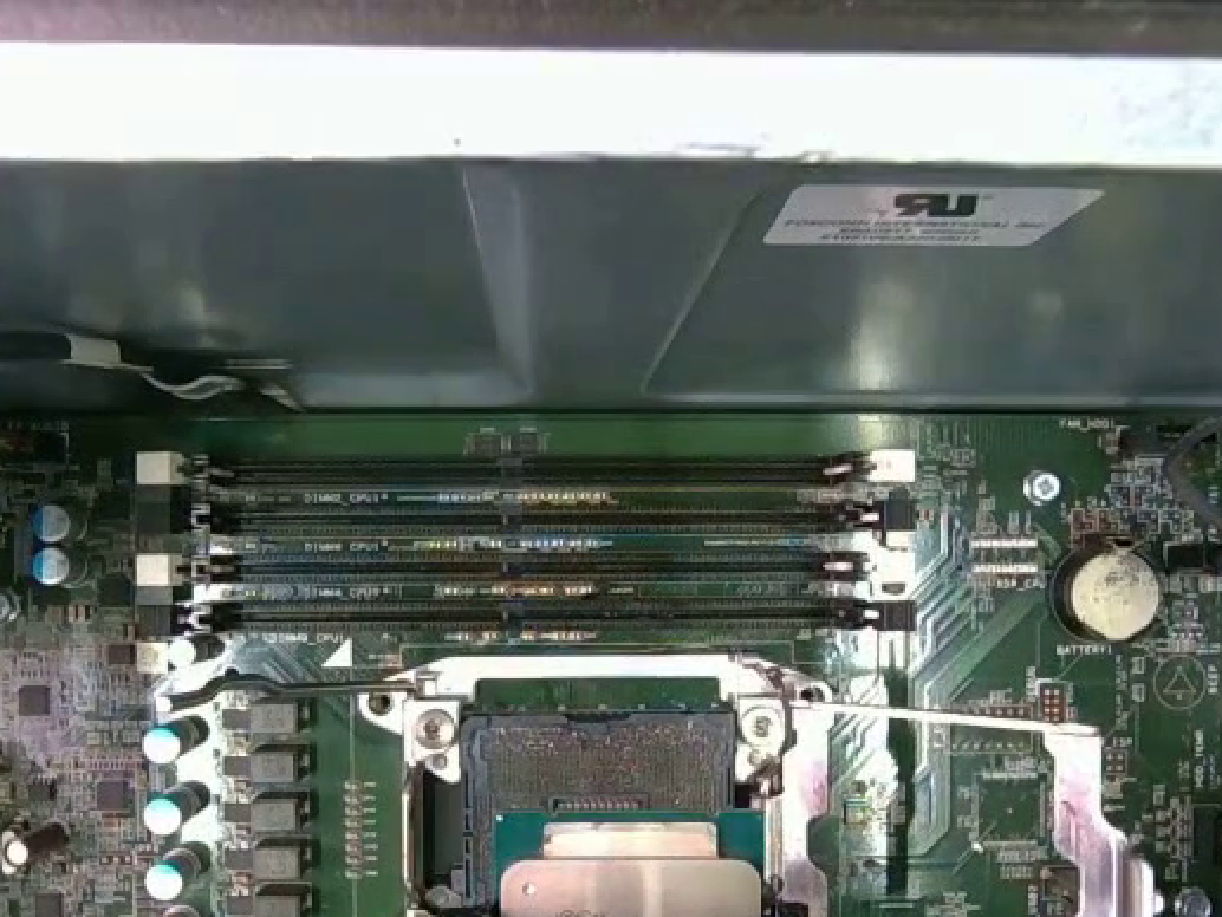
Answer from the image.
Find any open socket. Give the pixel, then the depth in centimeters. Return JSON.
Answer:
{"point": [601, 757], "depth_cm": 20}
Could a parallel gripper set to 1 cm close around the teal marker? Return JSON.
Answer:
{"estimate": null}
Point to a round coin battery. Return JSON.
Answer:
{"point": [1114, 594]}
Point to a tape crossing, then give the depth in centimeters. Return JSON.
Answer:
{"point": null, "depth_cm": null}
